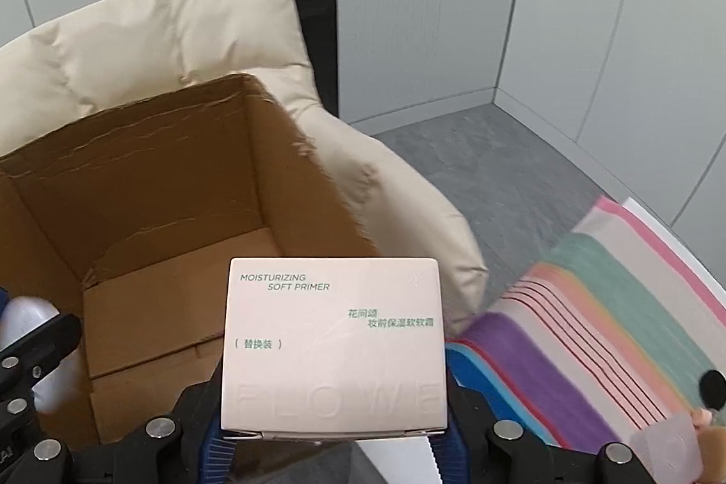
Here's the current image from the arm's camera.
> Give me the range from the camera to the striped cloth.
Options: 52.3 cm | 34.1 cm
34.1 cm
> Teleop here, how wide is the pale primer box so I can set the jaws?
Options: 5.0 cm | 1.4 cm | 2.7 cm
5.0 cm
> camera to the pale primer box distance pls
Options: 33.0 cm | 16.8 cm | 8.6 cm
8.6 cm
